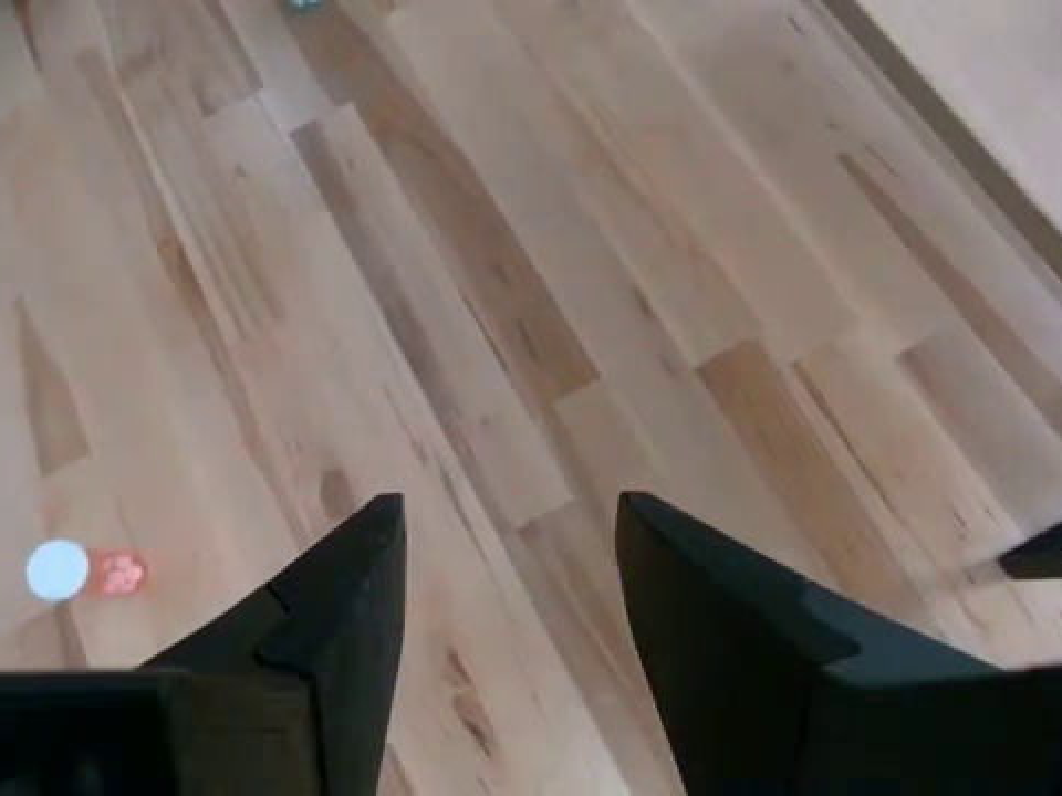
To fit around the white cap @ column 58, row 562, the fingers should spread 3 cm.
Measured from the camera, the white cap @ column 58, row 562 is 32 cm away.
